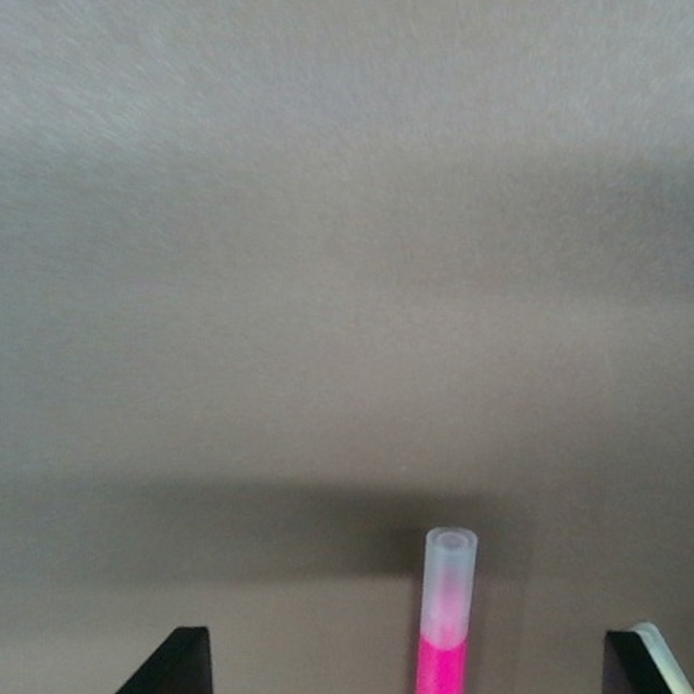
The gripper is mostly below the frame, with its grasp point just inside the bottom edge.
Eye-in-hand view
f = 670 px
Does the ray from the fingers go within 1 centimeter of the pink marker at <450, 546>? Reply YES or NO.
NO.
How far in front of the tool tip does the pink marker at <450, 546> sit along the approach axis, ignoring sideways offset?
4.5 centimeters.
